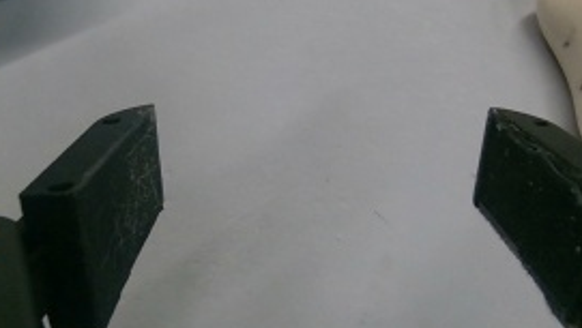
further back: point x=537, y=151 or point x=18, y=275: point x=537, y=151
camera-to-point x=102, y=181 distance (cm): 8
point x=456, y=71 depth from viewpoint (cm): 20
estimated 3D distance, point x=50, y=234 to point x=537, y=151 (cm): 9
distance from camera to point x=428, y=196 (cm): 17
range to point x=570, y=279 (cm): 8
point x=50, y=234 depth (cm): 7
